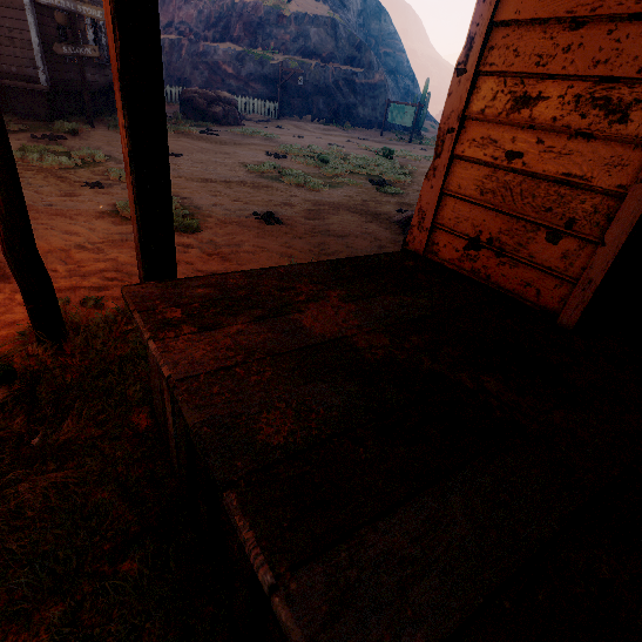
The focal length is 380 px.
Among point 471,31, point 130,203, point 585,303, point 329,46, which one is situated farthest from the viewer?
point 329,46

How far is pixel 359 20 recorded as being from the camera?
4211 centimetres

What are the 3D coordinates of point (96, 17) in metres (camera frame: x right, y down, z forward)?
(-6.20, -8.34, 10.71)

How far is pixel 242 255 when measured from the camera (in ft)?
16.4

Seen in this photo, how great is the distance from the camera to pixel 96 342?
9.32ft

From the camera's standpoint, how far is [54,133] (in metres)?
10.4

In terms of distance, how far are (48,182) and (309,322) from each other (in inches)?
285

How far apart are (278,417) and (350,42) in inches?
1483

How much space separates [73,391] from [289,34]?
3488 centimetres

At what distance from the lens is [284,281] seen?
2.04m

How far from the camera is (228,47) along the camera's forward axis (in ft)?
87.9

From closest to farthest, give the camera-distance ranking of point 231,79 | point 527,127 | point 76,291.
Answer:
point 527,127 → point 76,291 → point 231,79

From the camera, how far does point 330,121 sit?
1069 inches

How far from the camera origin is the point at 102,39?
14.4 metres

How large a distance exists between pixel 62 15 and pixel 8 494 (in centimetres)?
1367

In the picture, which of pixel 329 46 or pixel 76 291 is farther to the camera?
pixel 329 46

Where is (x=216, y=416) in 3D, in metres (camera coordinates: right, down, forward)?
(-0.32, 0.29, 1.10)

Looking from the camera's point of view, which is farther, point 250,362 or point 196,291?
point 196,291

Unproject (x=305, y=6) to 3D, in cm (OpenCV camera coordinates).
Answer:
(-129, -2516, 3177)

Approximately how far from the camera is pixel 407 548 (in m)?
0.84

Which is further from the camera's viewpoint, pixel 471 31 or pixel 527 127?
pixel 471 31

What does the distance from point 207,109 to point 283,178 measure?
1168 cm

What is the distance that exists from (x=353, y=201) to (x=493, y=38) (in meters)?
6.65
